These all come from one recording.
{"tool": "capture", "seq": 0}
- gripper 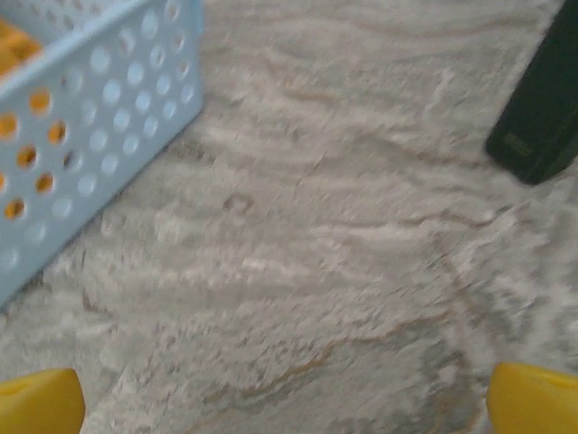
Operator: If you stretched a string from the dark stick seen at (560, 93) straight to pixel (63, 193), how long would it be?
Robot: ~8.6 in
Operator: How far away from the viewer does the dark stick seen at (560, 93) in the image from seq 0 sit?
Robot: ~7.1 in
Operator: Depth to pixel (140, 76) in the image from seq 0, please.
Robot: ~7.1 in
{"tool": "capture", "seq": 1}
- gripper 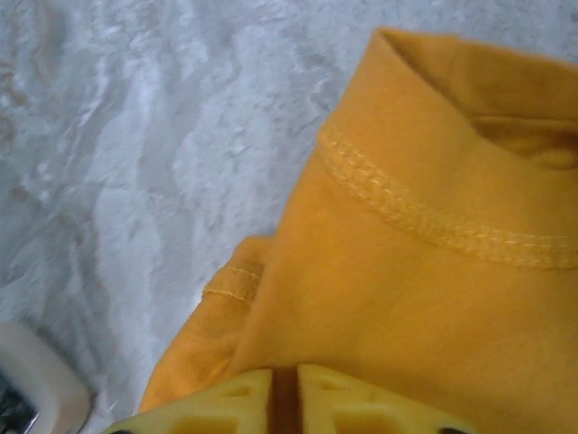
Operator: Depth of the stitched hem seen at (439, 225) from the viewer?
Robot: ~3.6 in
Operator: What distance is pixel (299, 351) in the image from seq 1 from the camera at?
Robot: ~3.6 in
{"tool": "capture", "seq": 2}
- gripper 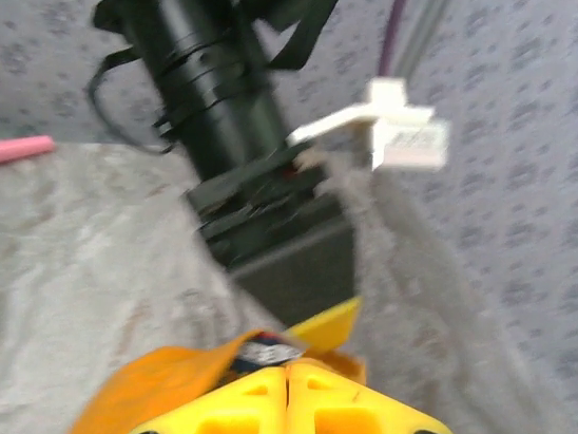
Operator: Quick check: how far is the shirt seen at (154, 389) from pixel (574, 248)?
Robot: ~21.2 in
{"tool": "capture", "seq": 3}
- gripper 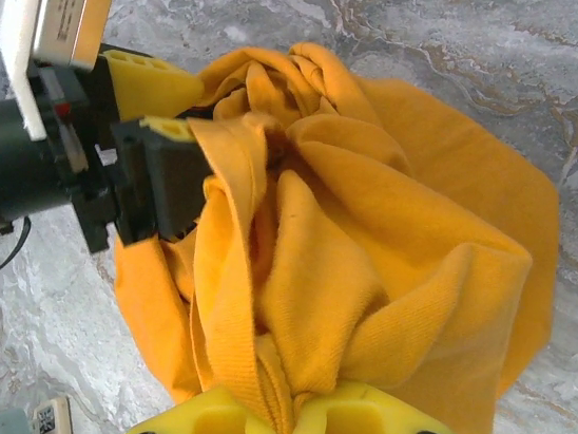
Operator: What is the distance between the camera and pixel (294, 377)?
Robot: ~2.9 in
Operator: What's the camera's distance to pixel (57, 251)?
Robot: ~17.9 in
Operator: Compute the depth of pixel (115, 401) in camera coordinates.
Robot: ~14.1 in
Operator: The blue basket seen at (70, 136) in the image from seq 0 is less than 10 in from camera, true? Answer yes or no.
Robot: Yes
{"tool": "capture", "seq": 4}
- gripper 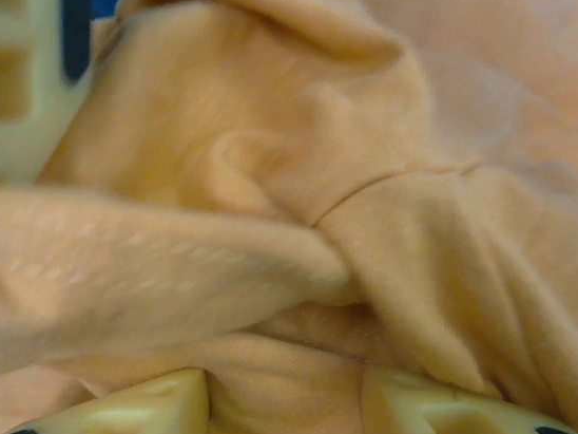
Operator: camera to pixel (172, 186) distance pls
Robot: ~3.3 in
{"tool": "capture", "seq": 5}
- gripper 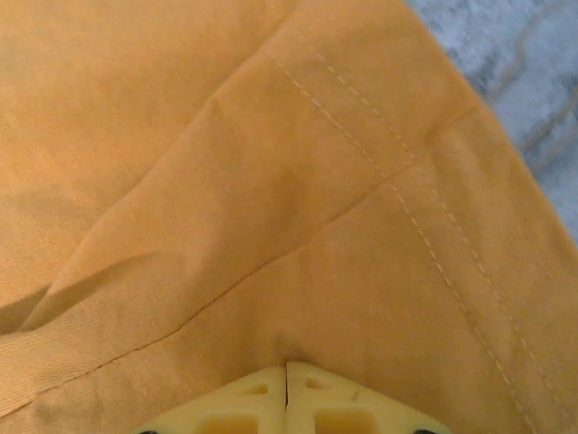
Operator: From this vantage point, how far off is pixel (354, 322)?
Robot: ~3.9 in
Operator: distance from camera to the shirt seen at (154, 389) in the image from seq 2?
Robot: ~13.5 in
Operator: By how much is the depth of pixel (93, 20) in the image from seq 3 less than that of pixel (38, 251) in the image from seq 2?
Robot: 11.8 in
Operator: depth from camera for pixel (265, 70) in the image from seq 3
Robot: ~10.4 in
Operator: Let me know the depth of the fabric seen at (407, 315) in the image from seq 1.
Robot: ~3.6 in
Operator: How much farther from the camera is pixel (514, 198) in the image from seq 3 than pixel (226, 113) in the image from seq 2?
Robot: 1.4 in
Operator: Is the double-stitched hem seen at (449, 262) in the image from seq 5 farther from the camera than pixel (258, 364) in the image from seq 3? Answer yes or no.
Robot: Yes
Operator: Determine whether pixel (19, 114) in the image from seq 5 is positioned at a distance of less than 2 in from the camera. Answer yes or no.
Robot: No
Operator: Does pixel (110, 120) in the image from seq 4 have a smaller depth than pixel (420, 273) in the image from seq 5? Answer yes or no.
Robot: Yes
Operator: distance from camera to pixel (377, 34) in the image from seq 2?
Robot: ~29.2 in
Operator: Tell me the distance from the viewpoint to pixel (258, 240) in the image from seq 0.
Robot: ~7.6 in
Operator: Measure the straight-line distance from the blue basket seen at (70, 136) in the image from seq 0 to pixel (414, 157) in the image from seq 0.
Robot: ~6.6 in
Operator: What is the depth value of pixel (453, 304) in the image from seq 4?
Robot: ~2.9 in
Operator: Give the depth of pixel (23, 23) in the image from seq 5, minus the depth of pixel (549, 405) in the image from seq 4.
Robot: 1.5 in
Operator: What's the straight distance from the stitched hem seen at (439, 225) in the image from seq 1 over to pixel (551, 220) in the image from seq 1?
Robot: ~0.9 in
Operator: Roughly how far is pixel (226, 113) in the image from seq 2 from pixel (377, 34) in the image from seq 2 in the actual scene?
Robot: ~25.5 in
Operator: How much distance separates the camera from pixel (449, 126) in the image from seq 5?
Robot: ~3.8 in
